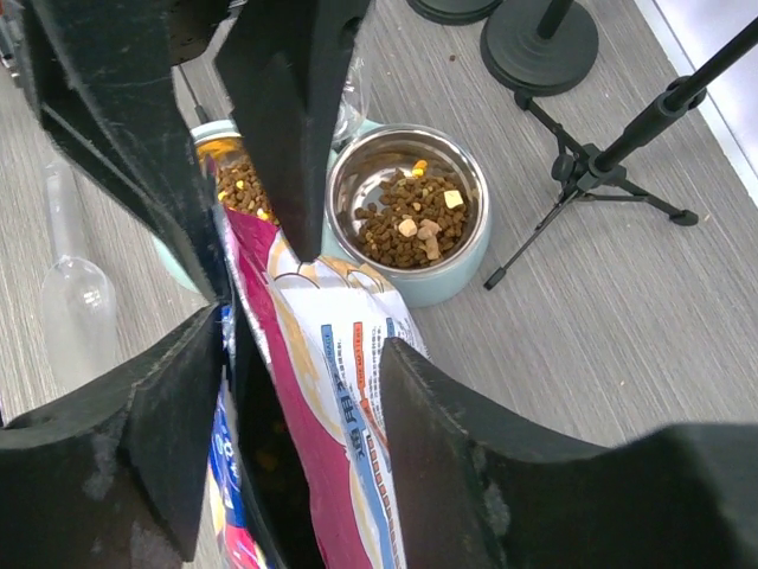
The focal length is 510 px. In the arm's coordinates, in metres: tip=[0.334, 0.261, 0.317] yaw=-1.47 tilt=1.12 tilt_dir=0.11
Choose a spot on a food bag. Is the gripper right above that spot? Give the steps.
Food bag: at (326, 311)
Spot straight below the gripper: (311, 389)
Error right in the image ≈ 0.010 m
Error up in the image ≈ 0.025 m
Image right, in the arm's axes = (cos(yaw), sin(yaw)) = (cos(-1.47), sin(-1.47)) = (0.101, -0.995)
Image up, in the arm's axes = (-sin(yaw), cos(yaw)) = (0.995, 0.101)
Move = error right × image right + error up × image up = 0.010 × (0.101, -0.995) + 0.025 × (0.995, 0.101) = (0.026, -0.007) m
Target = tip + move = (0.334, 0.261) + (0.026, -0.007) = (0.360, 0.254) m
Distance to move = √(0.026² + (-0.007)²) = 0.027 m
Lined up (within 0.02 m)? 0.027 ≥ 0.02, so no
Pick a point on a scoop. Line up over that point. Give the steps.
Scoop: at (78, 289)
Spot straight below the gripper: (311, 389)
Error right in the image ≈ -0.211 m
Error up in the image ≈ 0.088 m
Image right, in the arm's axes = (cos(yaw), sin(yaw)) = (cos(-1.47), sin(-1.47)) = (0.101, -0.995)
Image up, in the arm's axes = (-sin(yaw), cos(yaw)) = (0.995, 0.101)
Move = error right × image right + error up × image up = -0.211 × (0.101, -0.995) + 0.088 × (0.995, 0.101) = (0.066, 0.219) m
Target = tip + move = (0.334, 0.261) + (0.066, 0.219) = (0.400, 0.480) m
Distance to move = √(0.066² + 0.219²) = 0.229 m
Lined up before moving (within 0.02 m)? 0.229 ≥ 0.02, so no
